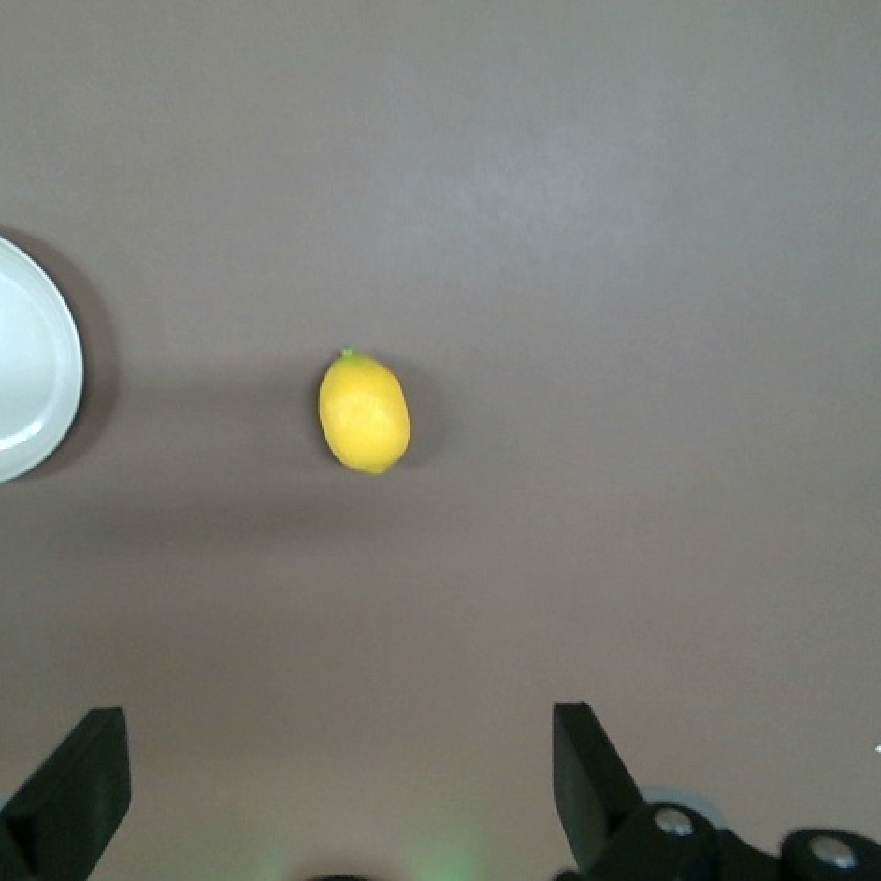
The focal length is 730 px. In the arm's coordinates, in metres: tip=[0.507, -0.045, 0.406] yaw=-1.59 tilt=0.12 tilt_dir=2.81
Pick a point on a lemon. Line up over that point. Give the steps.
Lemon: pixel (361, 401)
Spot straight below the gripper: (387, 424)
Error right in the picture ≈ -0.017 m
Error up in the picture ≈ 0.017 m
Picture right, in the arm's axes = (cos(yaw), sin(yaw)) = (cos(-1.59), sin(-1.59)) = (-0.019, -1.000)
Picture up, in the arm's axes = (-sin(yaw), cos(yaw)) = (1.000, -0.019)
Move = error right × picture right + error up × picture up = -0.017 × (-0.019, -1.000) + 0.017 × (1.000, -0.019) = (0.017, 0.017) m
Target = tip + move = (0.507, -0.045) + (0.017, 0.017) = (0.524, -0.028) m
Length of the move = √(0.017² + 0.017²) = 0.024 m
Lined up before moving (within 0.02 m)? 0.024 ≥ 0.02, so no
